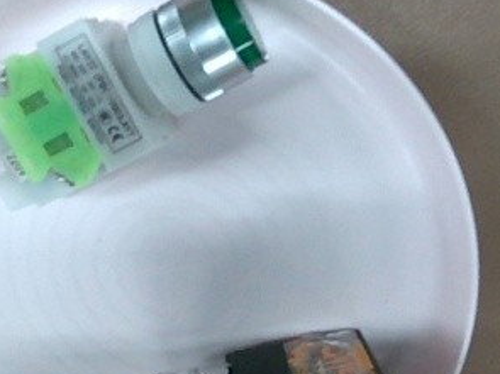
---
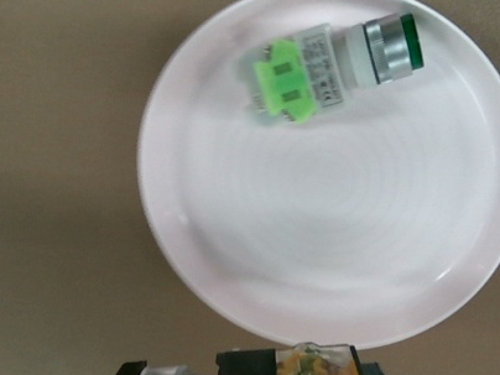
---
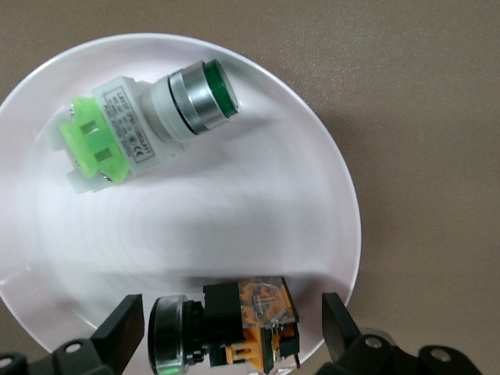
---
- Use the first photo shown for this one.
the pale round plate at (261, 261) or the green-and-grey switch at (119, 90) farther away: the pale round plate
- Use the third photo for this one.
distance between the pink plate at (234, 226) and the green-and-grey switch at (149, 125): 7cm
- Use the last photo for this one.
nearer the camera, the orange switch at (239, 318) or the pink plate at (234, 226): the orange switch
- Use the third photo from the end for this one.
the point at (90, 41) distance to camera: 16cm
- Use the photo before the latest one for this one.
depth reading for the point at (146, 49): 25cm
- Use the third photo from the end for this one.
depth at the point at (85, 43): 16cm
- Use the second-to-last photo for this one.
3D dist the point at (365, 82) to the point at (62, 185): 19cm
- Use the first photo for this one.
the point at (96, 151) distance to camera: 17cm
